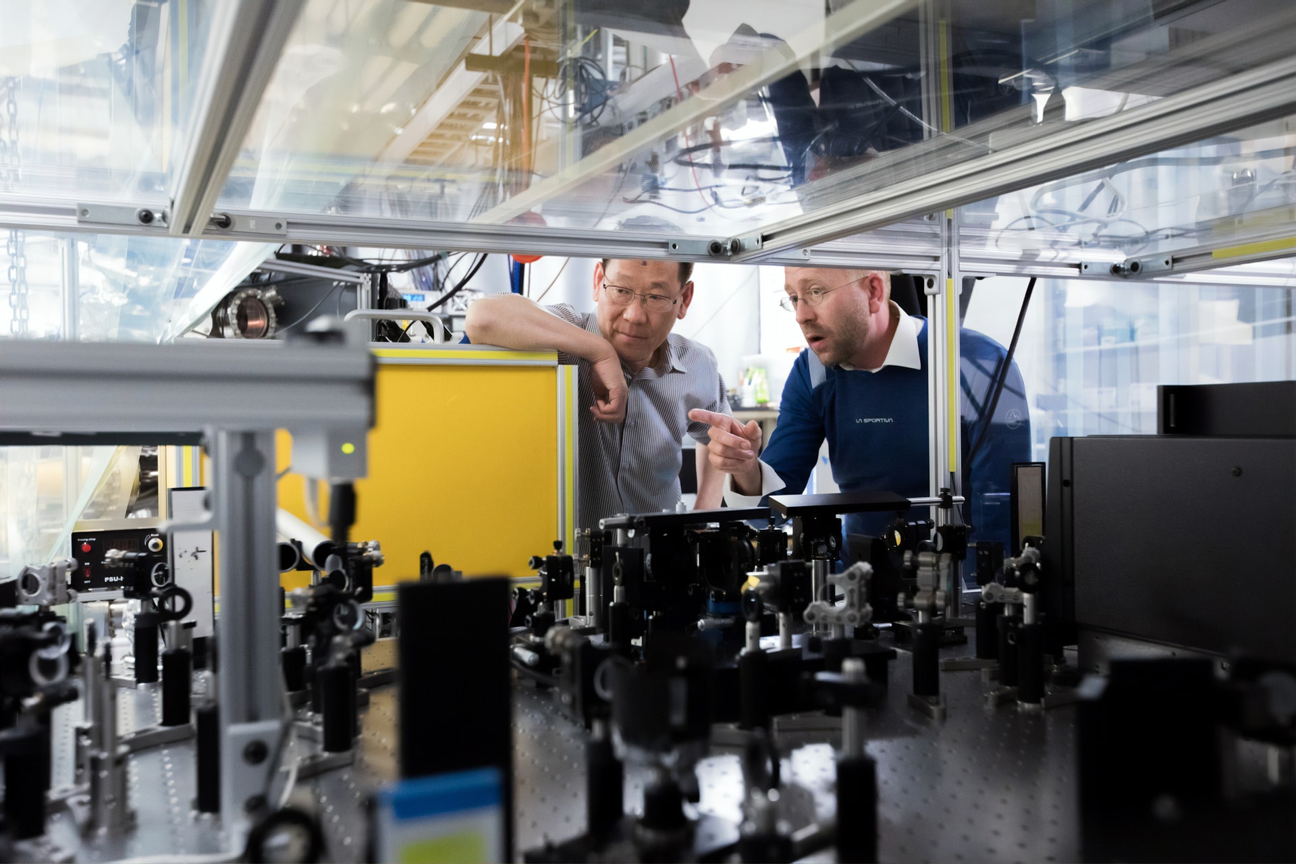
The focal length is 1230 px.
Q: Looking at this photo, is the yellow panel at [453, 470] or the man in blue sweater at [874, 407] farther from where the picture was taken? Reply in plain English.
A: Of the pair the yellow panel at [453, 470] and the man in blue sweater at [874, 407], the one farther out is the man in blue sweater.
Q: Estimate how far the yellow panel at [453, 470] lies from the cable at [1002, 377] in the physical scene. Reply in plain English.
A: The distance from the cable at [1002, 377] to the yellow panel at [453, 470] is 0.91 m.
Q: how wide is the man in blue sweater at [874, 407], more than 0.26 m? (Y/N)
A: Y.
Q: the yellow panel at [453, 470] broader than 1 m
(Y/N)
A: N.
